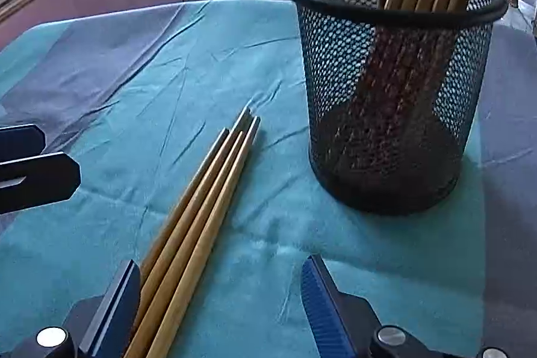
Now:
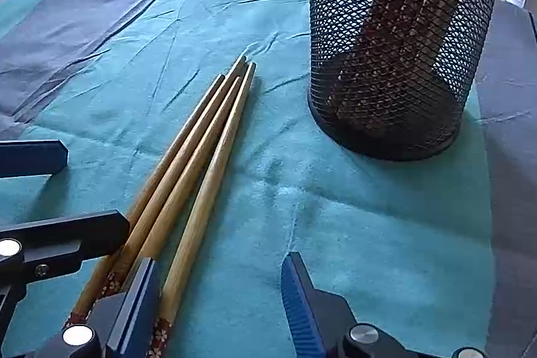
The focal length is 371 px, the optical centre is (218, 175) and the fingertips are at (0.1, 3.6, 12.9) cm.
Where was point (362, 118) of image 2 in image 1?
[359, 175]
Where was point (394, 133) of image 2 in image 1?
[390, 188]
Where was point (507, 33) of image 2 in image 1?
[511, 65]
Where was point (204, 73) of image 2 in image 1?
[209, 127]
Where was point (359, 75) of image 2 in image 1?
[354, 133]
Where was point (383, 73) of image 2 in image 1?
[378, 131]
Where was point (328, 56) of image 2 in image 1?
[322, 118]
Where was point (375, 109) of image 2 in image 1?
[371, 167]
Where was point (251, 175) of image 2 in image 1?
[250, 234]
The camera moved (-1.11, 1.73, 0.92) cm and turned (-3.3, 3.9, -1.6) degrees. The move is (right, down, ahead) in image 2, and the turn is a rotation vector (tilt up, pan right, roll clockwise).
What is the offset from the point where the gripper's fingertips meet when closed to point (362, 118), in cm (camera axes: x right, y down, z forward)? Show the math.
Match in image 1: (359, 175)
Lens distortion: too large to triangulate
Depth ≈ 14.5 cm
Right of the camera ≈ 6.0 cm
Down from the camera ≈ -2.4 cm
From the fingertips = (right, down, depth) - fingertips = (6.0, -2.4, 14.5) - (0.1, 3.6, 12.9) = (5.9, -6.0, 1.6) cm
Is that point where the fingertips would close? no
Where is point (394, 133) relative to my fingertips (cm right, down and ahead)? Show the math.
Match in image 1: (390, 188)
Lens distortion: too large to triangulate
Depth ≈ 14.1 cm
Right of the camera ≈ 7.3 cm
Down from the camera ≈ -1.8 cm
From the fingertips = (right, down, depth) - fingertips = (7.3, -1.8, 14.1) - (0.1, 3.6, 12.9) = (7.2, -5.4, 1.2) cm
Is that point where the fingertips would close? no
